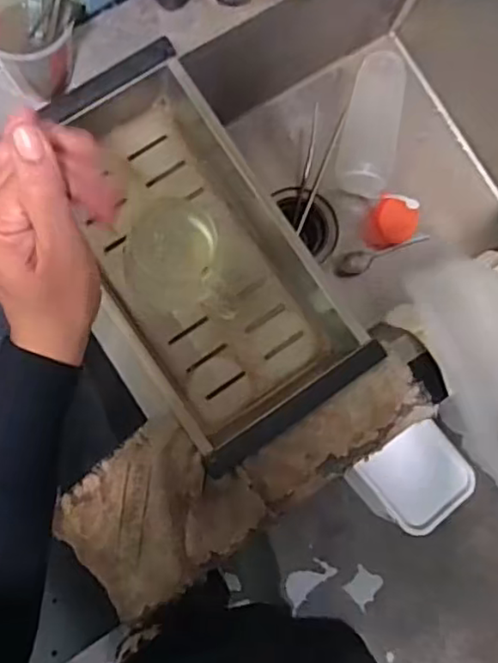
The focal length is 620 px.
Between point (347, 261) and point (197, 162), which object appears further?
point (347, 261)

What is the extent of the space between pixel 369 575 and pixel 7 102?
1.301 meters

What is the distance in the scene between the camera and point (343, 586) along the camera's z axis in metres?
1.471

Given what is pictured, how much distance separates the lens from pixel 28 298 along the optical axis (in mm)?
333

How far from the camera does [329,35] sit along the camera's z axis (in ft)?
2.738

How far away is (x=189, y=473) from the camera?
1.837ft

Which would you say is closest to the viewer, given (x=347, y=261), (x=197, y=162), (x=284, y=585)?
(x=197, y=162)

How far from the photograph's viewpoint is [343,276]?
833 millimetres

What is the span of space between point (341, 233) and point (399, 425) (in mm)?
342

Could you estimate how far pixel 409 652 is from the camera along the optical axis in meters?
1.460

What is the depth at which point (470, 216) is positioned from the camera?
0.907m

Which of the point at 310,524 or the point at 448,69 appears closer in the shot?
the point at 448,69

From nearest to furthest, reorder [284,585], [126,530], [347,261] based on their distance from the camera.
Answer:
[126,530] < [347,261] < [284,585]

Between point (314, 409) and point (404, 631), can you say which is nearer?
point (314, 409)

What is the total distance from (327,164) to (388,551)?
100.8 cm

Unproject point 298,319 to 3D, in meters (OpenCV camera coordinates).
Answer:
(0.051, -0.011, 0.654)

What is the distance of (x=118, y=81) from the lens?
60.9 centimetres

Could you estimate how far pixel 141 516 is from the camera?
55.0 cm

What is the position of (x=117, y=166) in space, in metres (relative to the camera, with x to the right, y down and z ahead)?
(-0.137, -0.170, 0.641)

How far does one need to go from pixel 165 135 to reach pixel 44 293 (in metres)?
0.378

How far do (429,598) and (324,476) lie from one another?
1079 mm

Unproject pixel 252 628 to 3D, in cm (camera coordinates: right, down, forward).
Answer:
(0.3, 25.0, 50.5)

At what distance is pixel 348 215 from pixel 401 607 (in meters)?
1.042
